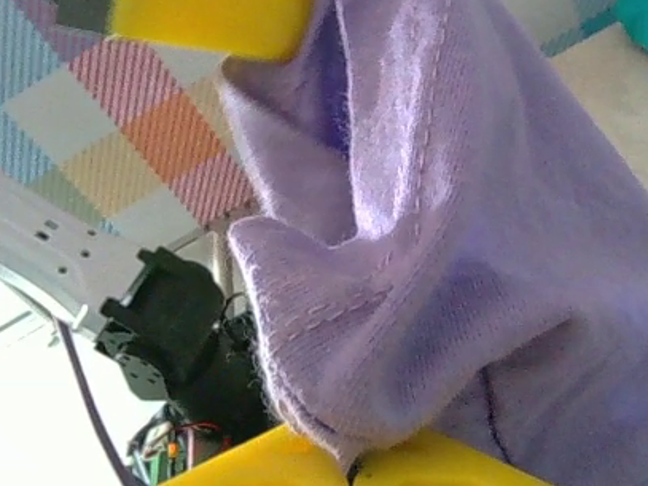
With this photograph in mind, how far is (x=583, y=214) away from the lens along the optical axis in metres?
0.103

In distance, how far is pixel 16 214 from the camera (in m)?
0.416

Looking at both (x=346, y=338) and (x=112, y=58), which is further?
(x=112, y=58)

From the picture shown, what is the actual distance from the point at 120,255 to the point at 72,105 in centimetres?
31.2

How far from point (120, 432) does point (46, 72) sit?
0.372m

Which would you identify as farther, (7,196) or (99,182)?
(99,182)

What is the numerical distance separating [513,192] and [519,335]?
23 millimetres

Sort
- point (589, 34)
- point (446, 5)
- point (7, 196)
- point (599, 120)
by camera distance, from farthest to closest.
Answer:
1. point (589, 34)
2. point (599, 120)
3. point (7, 196)
4. point (446, 5)

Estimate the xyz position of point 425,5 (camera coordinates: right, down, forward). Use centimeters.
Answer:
(1.5, -3.5, 9.1)

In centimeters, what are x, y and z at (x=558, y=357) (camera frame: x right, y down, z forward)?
(3.3, 1.6, 8.7)

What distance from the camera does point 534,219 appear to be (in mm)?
94

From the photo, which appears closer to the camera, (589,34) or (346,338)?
(346,338)

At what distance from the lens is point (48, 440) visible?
0.629m

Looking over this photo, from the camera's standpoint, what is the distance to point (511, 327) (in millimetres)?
79

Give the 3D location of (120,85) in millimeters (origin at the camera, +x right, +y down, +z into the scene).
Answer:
(-219, -170, 670)

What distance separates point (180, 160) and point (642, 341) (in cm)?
68.2

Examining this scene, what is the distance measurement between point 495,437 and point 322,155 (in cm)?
5.6

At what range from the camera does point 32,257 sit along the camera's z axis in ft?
1.347

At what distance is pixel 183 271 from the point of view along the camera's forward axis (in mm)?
454

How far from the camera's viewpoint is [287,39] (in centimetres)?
11.5

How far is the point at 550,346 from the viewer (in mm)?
86

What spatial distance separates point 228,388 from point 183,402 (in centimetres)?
3.4

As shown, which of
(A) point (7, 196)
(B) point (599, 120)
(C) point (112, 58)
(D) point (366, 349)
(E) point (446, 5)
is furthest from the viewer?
(C) point (112, 58)
